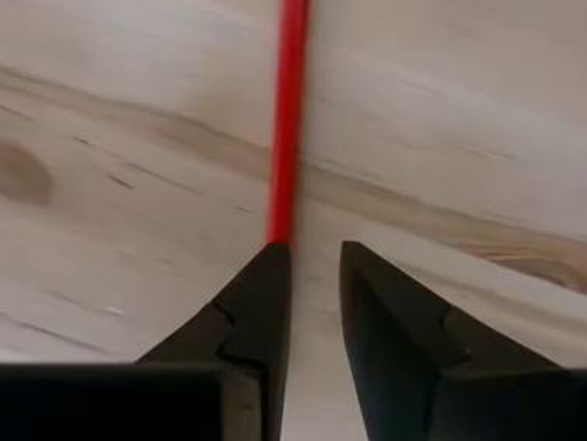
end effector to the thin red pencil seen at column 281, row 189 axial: 1.5 inches.
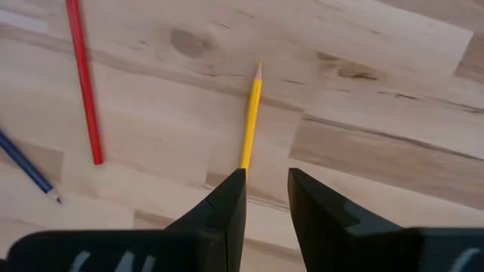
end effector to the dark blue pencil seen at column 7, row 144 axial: 3.9 inches.
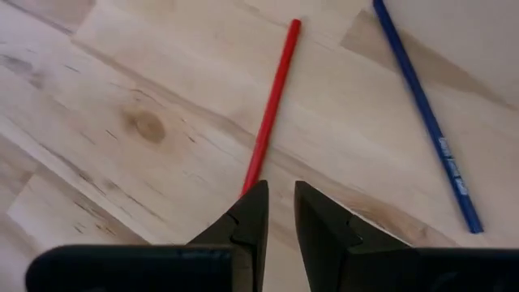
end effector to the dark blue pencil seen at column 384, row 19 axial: 3.9 inches.
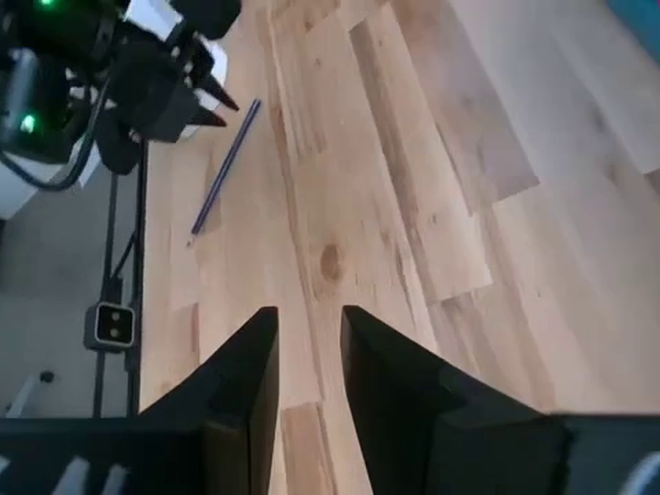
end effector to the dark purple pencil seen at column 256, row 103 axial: 16.4 inches.
